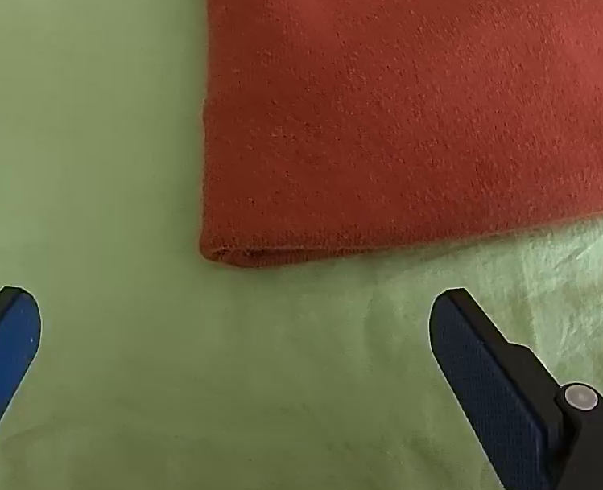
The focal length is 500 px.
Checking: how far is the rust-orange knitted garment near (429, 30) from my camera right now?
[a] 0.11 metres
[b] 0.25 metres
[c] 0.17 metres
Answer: [c]
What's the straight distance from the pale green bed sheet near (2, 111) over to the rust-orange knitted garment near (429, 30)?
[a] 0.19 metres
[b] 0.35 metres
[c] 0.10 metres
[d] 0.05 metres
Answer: [a]
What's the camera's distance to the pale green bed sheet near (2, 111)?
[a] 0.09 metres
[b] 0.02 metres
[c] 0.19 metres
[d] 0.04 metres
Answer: [c]
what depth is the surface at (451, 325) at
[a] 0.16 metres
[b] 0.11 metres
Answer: [b]
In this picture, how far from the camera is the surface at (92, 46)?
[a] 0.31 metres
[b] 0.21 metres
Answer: [b]
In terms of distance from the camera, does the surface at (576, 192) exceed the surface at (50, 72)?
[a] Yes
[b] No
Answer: [b]
